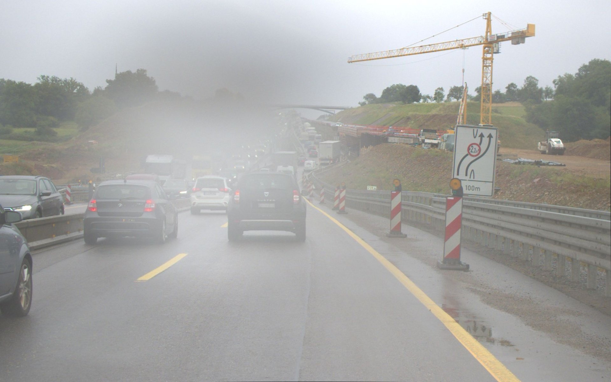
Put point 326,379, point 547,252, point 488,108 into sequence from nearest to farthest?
point 326,379 → point 488,108 → point 547,252

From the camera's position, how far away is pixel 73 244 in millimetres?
23316

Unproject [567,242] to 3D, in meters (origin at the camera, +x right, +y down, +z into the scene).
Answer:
(4.15, 0.87, 17.17)

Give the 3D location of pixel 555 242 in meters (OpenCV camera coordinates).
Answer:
(4.17, 0.91, 18.02)

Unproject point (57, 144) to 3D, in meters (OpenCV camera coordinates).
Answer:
(-5.01, -0.87, 22.19)

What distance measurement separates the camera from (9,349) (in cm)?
922

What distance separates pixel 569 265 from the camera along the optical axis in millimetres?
17338

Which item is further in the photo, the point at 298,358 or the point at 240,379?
the point at 298,358

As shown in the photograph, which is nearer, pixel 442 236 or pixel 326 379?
pixel 326 379

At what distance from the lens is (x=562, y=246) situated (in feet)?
57.9

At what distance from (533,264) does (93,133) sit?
920 centimetres

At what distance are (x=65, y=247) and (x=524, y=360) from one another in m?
9.77

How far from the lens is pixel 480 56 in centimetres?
1792

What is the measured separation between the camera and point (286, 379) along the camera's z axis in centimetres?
805

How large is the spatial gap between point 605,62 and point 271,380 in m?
24.5

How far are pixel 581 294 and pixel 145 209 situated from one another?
10559 mm

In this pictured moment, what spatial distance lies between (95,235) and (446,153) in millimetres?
8141

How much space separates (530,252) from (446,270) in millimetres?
4038

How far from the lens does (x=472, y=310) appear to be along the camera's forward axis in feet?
58.8

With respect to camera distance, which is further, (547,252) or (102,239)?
(102,239)

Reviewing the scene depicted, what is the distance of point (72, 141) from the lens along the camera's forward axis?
2224cm

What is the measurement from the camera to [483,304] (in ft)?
58.5

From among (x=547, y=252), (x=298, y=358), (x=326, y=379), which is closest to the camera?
(x=326, y=379)
